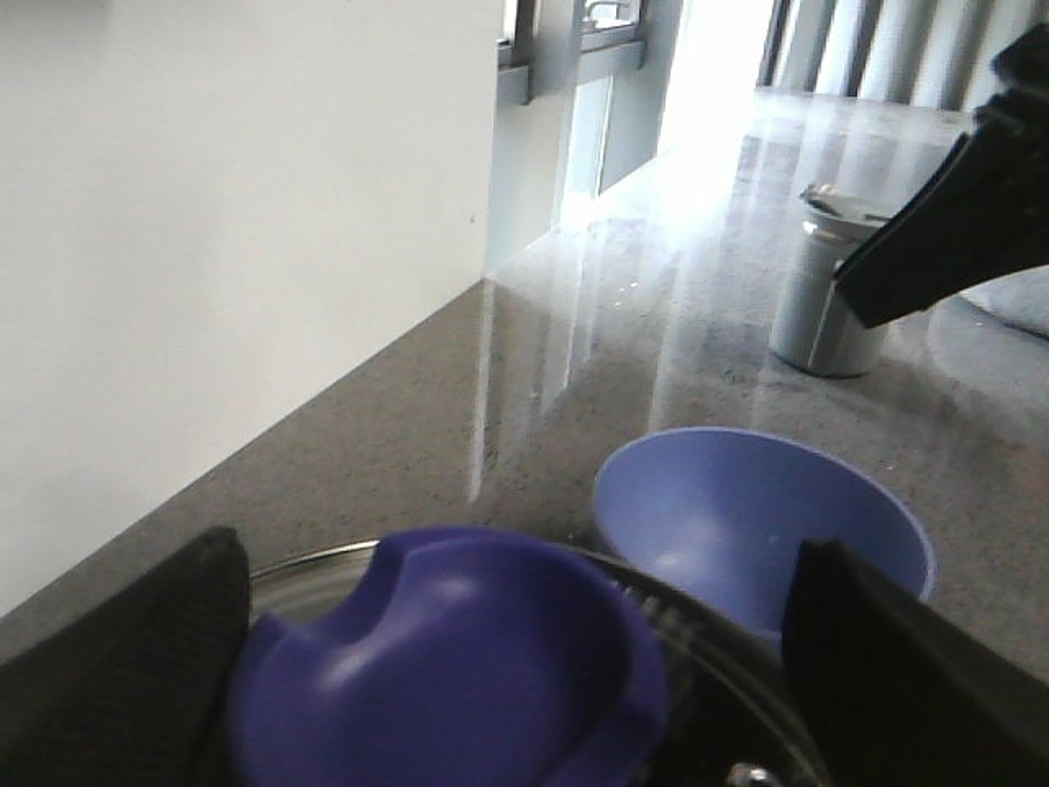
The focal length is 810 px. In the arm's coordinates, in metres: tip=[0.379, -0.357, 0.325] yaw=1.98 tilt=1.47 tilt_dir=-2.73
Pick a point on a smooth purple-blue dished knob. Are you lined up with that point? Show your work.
Smooth purple-blue dished knob: pixel (482, 659)
Spot straight below the gripper: (518, 667)
Error right in the image: about -0.005 m
Error up in the image: about 0.001 m
Image right, in the arm's axes = (cos(yaw), sin(yaw)) = (cos(1.98), sin(1.98)) = (-0.398, 0.917)
Image up, in the arm's axes = (-sin(yaw), cos(yaw)) = (-0.917, -0.398)
Move = error right * image right + error up * image up = -0.005 * (-0.398, 0.917) + 0.001 * (-0.917, -0.398) = (0.001, -0.005) m
New position = tip + move = (0.379, -0.357) + (0.001, -0.005) = (0.380, -0.362) m
Length of the move = sqrt(0.001^2 + (-0.005)^2) = 0.005 m
Lined up (within 0.02 m)? 0.005 < 0.02, so yes
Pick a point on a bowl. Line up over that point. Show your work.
Bowl: pixel (712, 509)
Spot straight below the gripper: (518, 667)
Error right in the image: about 0.108 m
Error up in the image: about 0.259 m
Image right, in the arm's axes = (cos(yaw), sin(yaw)) = (cos(1.98), sin(1.98)) = (-0.398, 0.917)
Image up, in the arm's axes = (-sin(yaw), cos(yaw)) = (-0.917, -0.398)
Move = error right * image right + error up * image up = 0.108 * (-0.398, 0.917) + 0.259 * (-0.917, -0.398) = (-0.280, -0.004) m
New position = tip + move = (0.379, -0.357) + (-0.280, -0.004) = (0.099, -0.361) m
Length of the move = sqrt((-0.280)^2 + (-0.004)^2) = 0.280 m
Lined up before moving (within 0.02 m)? 0.280 >= 0.02, so no
